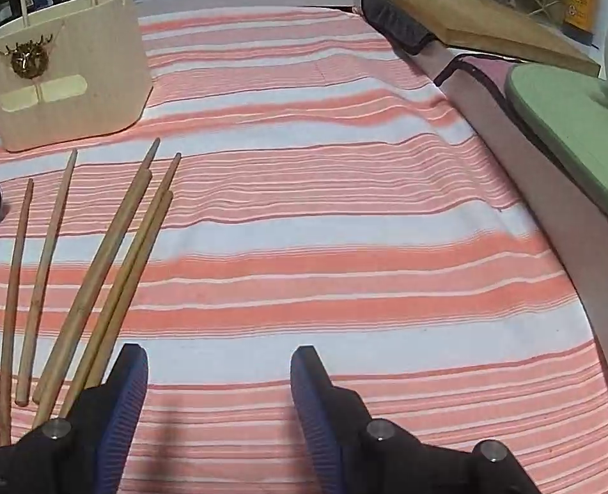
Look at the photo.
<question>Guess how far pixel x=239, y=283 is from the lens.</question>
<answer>The camera is 20.7 centimeters from pixel x=239, y=283.</answer>
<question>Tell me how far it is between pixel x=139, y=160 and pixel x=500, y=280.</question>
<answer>About 27.3 centimeters.</answer>
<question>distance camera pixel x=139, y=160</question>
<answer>Estimated at 29.0 centimeters.</answer>
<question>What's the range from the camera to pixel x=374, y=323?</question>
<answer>Approximately 19.0 centimeters.</answer>
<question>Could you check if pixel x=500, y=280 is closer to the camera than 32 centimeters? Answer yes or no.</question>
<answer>Yes</answer>
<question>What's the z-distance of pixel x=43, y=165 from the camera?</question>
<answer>28.6 centimeters from the camera.</answer>
